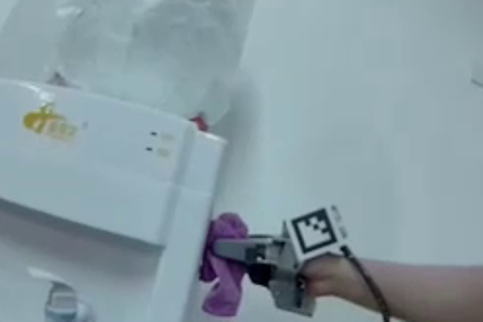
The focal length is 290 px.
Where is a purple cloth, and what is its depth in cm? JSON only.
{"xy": [221, 301], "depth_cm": 45.0}
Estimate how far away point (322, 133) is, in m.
0.689
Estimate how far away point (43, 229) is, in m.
0.238
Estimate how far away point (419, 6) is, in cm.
73.8
